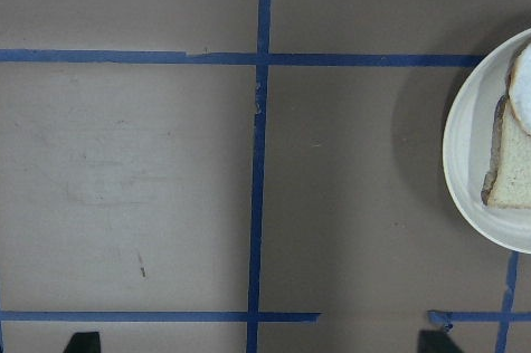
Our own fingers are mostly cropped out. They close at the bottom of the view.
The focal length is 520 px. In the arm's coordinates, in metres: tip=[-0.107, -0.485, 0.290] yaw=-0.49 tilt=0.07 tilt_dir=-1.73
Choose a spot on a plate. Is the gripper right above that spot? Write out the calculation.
Plate: pixel (520, 229)
Where the gripper would land: (223, 164)
Offset right in the picture ~ 0.262 m
Offset up in the picture ~ -0.063 m
Picture right, in the arm's axes = (cos(yaw), sin(yaw)) = (cos(-0.49), sin(-0.49)) = (0.882, -0.471)
Picture up, in the arm's axes = (-sin(yaw), cos(yaw)) = (0.471, 0.882)
Move = offset right * picture right + offset up * picture up = 0.262 * (0.882, -0.471) + (-0.063) * (0.471, 0.882) = (0.201, -0.179) m
New position = tip + move = (-0.107, -0.485) + (0.201, -0.179) = (0.094, -0.664) m
Length of the move = sqrt(0.201**2 + (-0.179)**2) = 0.269 m
Lined up (within 0.02 m)? 0.269 >= 0.02, so no
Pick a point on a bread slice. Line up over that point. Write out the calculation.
Bread slice: pixel (528, 175)
Where the gripper would land: (223, 164)
Offset right in the picture ~ 0.259 m
Offset up in the picture ~ -0.012 m
Picture right, in the arm's axes = (cos(yaw), sin(yaw)) = (cos(-0.49), sin(-0.49)) = (0.882, -0.471)
Picture up, in the arm's axes = (-sin(yaw), cos(yaw)) = (0.471, 0.882)
Move = offset right * picture right + offset up * picture up = 0.259 * (0.882, -0.471) + (-0.012) * (0.471, 0.882) = (0.223, -0.133) m
New position = tip + move = (-0.107, -0.485) + (0.223, -0.133) = (0.116, -0.618) m
Length of the move = sqrt(0.223**2 + (-0.133)**2) = 0.260 m
Lined up before the move (within 0.02 m)? 0.260 >= 0.02, so no
